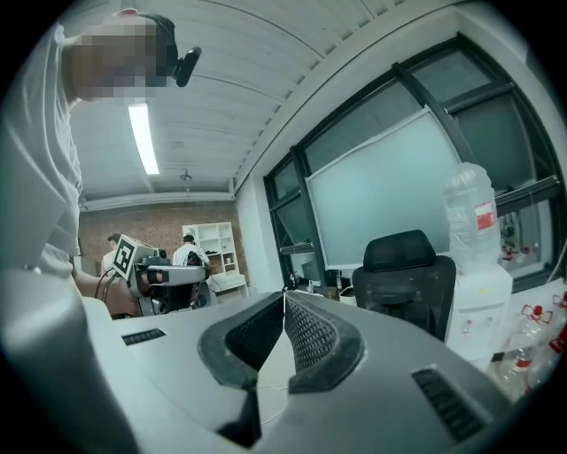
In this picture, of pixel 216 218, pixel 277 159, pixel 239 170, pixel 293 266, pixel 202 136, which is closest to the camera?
pixel 202 136

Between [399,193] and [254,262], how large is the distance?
2594 millimetres

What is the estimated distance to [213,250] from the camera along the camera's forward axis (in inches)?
103.30

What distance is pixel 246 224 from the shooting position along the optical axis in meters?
2.867

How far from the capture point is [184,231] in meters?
2.323

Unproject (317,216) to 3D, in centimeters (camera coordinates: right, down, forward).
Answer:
(44.9, -13.2, 175.7)

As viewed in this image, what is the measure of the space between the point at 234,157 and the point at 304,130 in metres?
1.359

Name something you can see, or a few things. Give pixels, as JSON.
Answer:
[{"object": "chair", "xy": [412, 279]}]

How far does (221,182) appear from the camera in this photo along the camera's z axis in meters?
2.961

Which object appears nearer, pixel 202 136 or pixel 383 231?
pixel 383 231

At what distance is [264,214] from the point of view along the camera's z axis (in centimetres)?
247.8

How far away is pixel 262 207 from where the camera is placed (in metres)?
2.492

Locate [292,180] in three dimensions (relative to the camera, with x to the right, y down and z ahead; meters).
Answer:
(0.151, -0.789, 2.218)

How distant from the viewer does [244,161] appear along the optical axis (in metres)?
2.444

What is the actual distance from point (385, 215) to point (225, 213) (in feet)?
10.301

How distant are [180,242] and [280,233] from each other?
213.4 cm

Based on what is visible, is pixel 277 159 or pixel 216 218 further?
pixel 216 218

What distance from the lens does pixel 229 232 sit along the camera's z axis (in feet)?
9.383
